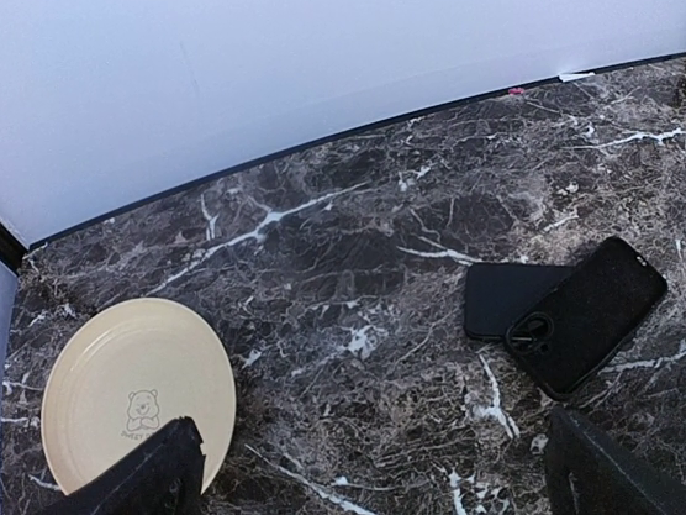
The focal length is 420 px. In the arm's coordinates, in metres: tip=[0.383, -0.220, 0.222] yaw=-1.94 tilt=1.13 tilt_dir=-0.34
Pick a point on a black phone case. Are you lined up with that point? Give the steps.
Black phone case: pixel (502, 292)
Going straight down, the gripper lands at: (398, 495)
Error right in the image ≈ 0.093 m
Error up in the image ≈ 0.154 m
Image right, in the arm's axes = (cos(yaw), sin(yaw)) = (cos(-1.94), sin(-1.94)) = (-0.361, -0.933)
Image up, in the arm's axes = (-sin(yaw), cos(yaw)) = (0.933, -0.361)
Move = error right * image right + error up * image up = 0.093 * (-0.361, -0.933) + 0.154 * (0.933, -0.361) = (0.110, -0.142) m
New position = tip + move = (0.383, -0.220) + (0.110, -0.142) = (0.493, -0.362) m
Distance to move = sqrt(0.110^2 + (-0.142)^2) = 0.180 m
Lined up (within 0.02 m)? 0.180 >= 0.02, so no
